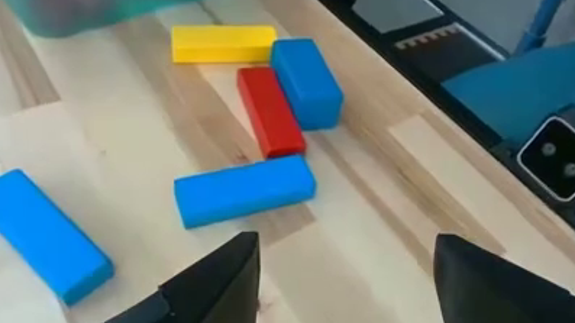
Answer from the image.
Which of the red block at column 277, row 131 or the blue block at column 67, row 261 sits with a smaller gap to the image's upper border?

The red block.

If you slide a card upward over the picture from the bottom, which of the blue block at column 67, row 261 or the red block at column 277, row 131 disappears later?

The red block.

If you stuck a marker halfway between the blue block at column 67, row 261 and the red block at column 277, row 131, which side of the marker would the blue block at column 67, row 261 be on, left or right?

Left.

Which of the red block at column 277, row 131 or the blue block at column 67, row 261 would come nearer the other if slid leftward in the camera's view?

The red block.

